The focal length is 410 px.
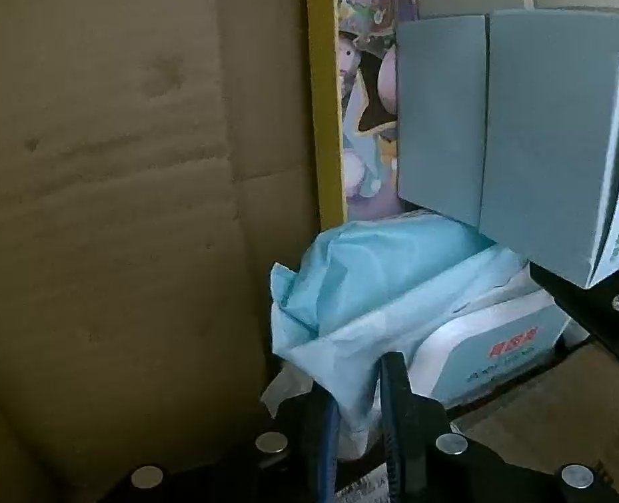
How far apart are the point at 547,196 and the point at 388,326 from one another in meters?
0.052

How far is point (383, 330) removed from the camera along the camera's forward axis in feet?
0.340

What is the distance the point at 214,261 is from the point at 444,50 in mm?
90

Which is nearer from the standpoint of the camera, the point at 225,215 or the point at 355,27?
the point at 355,27

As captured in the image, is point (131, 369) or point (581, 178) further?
point (131, 369)

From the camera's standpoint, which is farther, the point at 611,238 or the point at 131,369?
the point at 131,369

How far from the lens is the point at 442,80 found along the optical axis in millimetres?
93

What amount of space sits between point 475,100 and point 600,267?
0.155 feet

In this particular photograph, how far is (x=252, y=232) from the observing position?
0.419 ft

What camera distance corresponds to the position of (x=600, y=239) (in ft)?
0.211

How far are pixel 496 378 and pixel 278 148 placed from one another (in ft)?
0.367

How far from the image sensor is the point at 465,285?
109 millimetres

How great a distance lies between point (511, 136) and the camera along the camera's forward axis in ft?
0.256

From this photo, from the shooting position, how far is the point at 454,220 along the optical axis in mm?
109

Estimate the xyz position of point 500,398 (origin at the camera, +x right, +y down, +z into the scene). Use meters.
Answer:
(0.069, 0.055, 0.131)

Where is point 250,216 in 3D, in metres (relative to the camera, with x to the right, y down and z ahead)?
(-0.018, -0.011, 0.125)

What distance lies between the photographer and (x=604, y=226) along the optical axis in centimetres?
6.3
